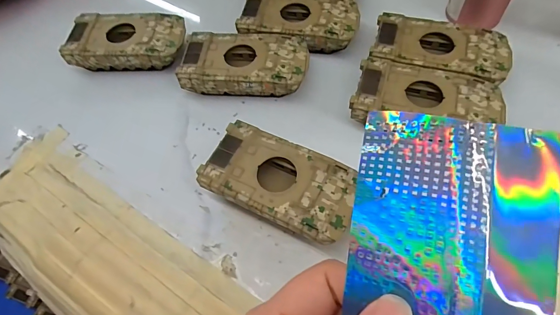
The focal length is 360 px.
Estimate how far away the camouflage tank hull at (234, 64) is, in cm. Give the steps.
Edge pixels: (179, 64), (307, 67)
Actual size ≈ 10.2 cm
Size in the image = √((307 − 179)² + (67 − 64)²) = 128 px
Depth = focal length × actual size ÷ size in the image = 360 × 10.2 ÷ 128 = 28.7 cm
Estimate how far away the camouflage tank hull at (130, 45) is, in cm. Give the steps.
Edge pixels: (64, 42), (183, 42)
Actual size ≈ 10.2 cm
Size in the image = 183 − 64 = 119 px
Depth = focal length × actual size ÷ size in the image = 360 × 10.2 ÷ 119 = 30.9 cm
